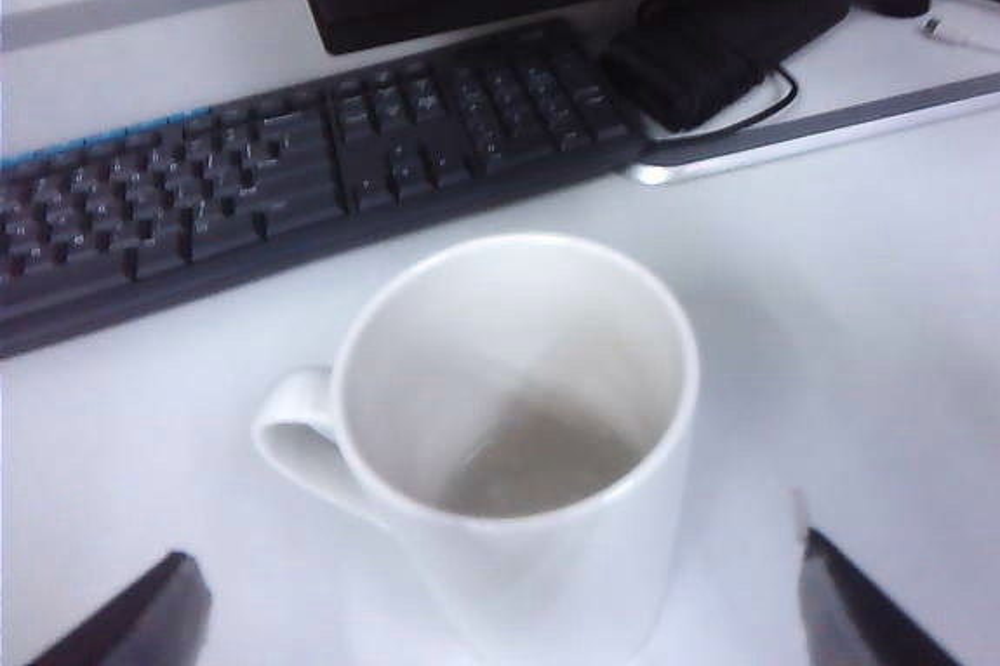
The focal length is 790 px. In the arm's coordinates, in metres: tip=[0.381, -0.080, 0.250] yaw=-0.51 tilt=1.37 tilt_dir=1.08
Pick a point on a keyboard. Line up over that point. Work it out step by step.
Keyboard: pixel (263, 171)
Going straight down, the gripper lands: below the picture
Error right in the picture ~ -0.161 m
Error up in the picture ~ 0.279 m
Picture right, in the arm's axes = (cos(yaw), sin(yaw)) = (cos(-0.51), sin(-0.51)) = (0.873, -0.488)
Picture up, in the arm's axes = (-sin(yaw), cos(yaw)) = (0.488, 0.873)
Move = error right * picture right + error up * picture up = -0.161 * (0.873, -0.488) + 0.279 * (0.488, 0.873) = (-0.004, 0.322) m
New position = tip + move = (0.381, -0.080) + (-0.004, 0.322) = (0.377, 0.242) m
Distance to move = sqrt((-0.004)**2 + 0.322**2) = 0.322 m
Lined up to begin with (within 0.02 m)? 0.322 >= 0.02, so no
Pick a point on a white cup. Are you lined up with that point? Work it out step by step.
White cup: pixel (524, 440)
Going straight down, the gripper lands: below the picture
Error right in the picture ~ -0.020 m
Error up in the picture ~ 0.118 m
Picture right, in the arm's axes = (cos(yaw), sin(yaw)) = (cos(-0.51), sin(-0.51)) = (0.873, -0.488)
Picture up, in the arm's axes = (-sin(yaw), cos(yaw)) = (0.488, 0.873)
Move = error right * picture right + error up * picture up = -0.020 * (0.873, -0.488) + 0.118 * (0.488, 0.873) = (0.040, 0.113) m
New position = tip + move = (0.381, -0.080) + (0.040, 0.113) = (0.421, 0.033) m
Distance to move = sqrt(0.040**2 + 0.113**2) = 0.120 m
Lined up (within 0.02 m)? 0.120 >= 0.02, so no
